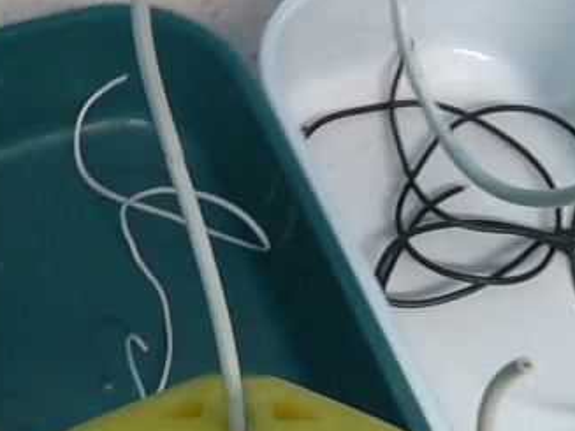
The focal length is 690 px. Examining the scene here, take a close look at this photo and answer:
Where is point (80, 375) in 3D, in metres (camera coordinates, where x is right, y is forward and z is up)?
(-0.078, 0.254, -0.060)

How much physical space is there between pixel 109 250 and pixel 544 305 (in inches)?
7.22

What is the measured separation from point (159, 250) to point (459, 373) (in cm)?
13.0

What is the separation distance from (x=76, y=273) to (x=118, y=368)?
0.041 m

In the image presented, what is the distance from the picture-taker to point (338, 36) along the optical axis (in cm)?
30.5

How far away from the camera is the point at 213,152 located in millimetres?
286

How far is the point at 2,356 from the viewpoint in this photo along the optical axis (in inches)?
9.91

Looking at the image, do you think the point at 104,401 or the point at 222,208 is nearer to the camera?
the point at 104,401

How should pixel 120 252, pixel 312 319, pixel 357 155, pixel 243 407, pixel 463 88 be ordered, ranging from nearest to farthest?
pixel 243 407 < pixel 312 319 < pixel 120 252 < pixel 357 155 < pixel 463 88

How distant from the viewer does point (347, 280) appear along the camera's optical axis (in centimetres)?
22.3

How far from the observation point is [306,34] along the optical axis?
28.8cm

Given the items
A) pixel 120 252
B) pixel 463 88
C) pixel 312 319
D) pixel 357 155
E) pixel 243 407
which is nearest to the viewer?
pixel 243 407

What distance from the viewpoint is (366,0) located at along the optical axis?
0.294 meters

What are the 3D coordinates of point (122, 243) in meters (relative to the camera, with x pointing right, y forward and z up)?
(-0.068, 0.277, -0.011)

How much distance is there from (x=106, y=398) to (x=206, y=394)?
184mm

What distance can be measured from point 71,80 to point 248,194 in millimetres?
85

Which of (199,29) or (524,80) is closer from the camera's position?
(199,29)

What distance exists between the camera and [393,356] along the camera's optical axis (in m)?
0.216

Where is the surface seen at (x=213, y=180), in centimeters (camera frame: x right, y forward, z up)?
(-3.2, 29.0, 1.5)

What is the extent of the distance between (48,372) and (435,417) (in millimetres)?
139

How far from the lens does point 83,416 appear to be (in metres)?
0.249

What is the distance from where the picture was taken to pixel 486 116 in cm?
33.6

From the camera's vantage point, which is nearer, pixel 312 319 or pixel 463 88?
pixel 312 319
